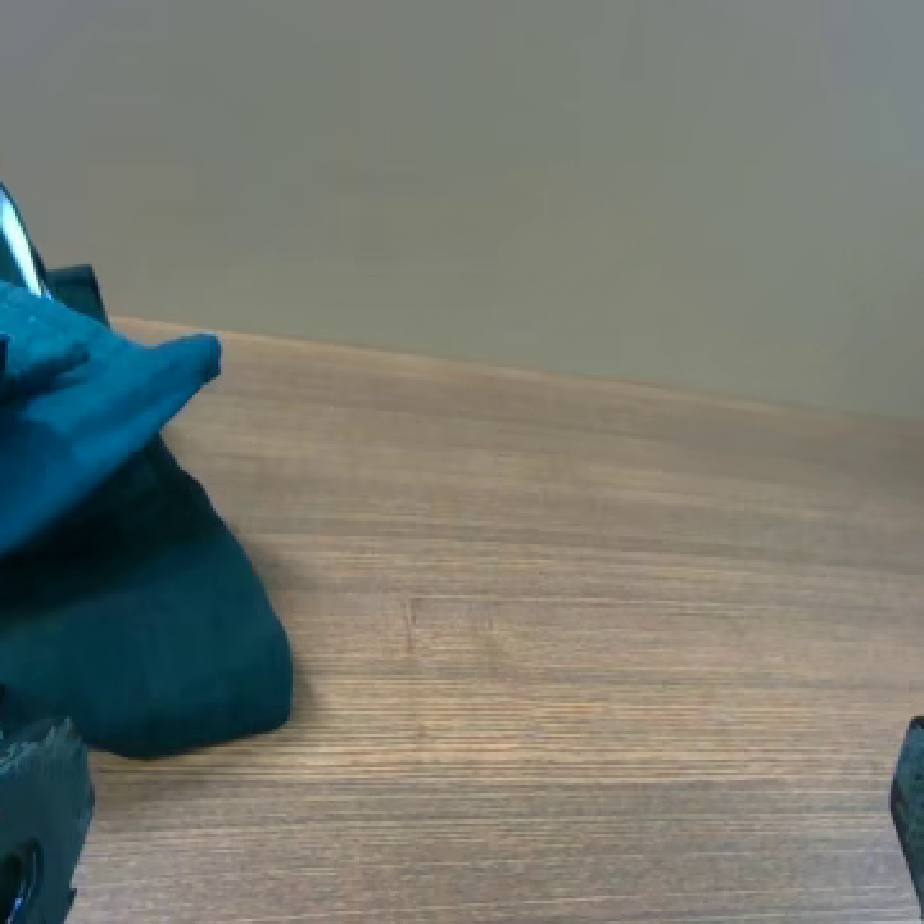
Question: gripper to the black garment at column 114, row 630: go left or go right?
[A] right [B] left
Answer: [B] left

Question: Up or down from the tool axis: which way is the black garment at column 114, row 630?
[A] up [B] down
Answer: [B] down

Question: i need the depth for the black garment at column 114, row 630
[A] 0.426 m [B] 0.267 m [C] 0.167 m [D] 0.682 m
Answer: [B] 0.267 m

